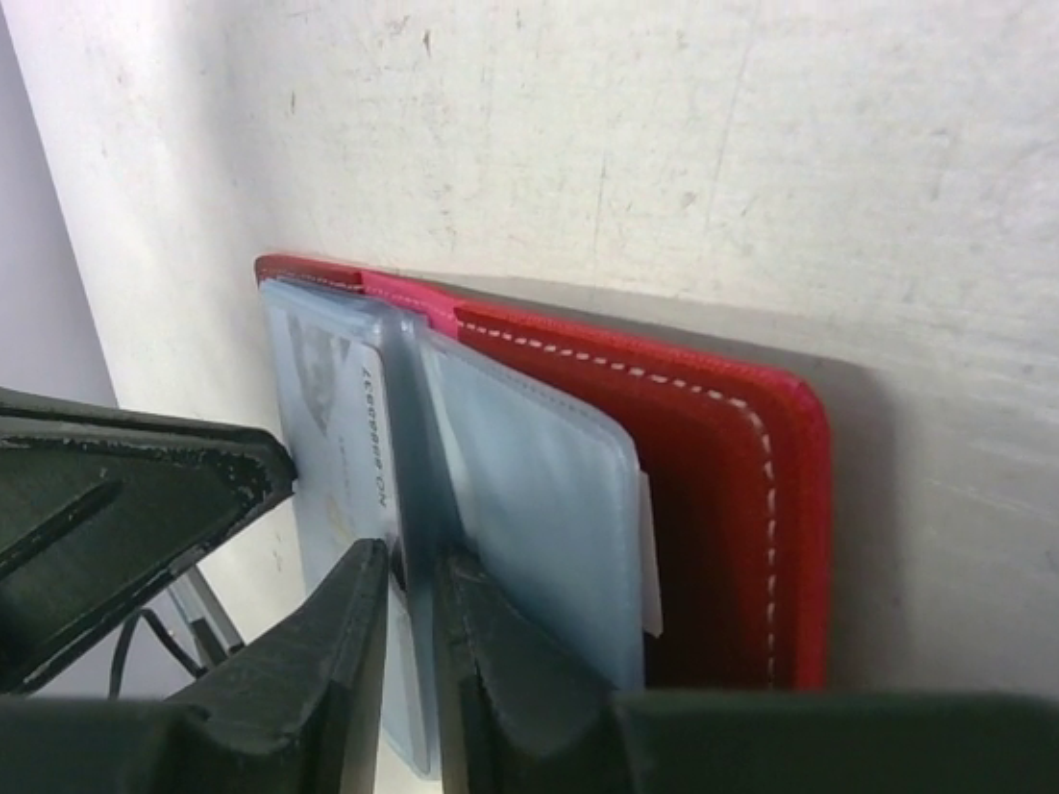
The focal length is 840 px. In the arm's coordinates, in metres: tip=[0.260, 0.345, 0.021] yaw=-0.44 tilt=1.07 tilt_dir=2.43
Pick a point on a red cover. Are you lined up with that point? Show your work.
Red cover: at (721, 420)
Spot straight below the gripper: (407, 560)
Offset right in the picture: about 0.051 m
Offset up in the picture: about 0.056 m
Picture right, in the arm's axes = (cos(yaw), sin(yaw)) = (cos(-0.44), sin(-0.44)) = (0.905, -0.426)
Picture up, in the arm's axes = (-sin(yaw), cos(yaw)) = (0.426, 0.905)
Move = offset right * picture right + offset up * picture up = 0.051 * (0.905, -0.426) + 0.056 * (0.426, 0.905) = (0.070, 0.029) m
New position = tip + move = (0.260, 0.345) + (0.070, 0.029) = (0.330, 0.374) m
Distance to move = sqrt(0.070^2 + 0.029^2) = 0.076 m
Lined up (within 0.02 m)? 0.076 >= 0.02, so no
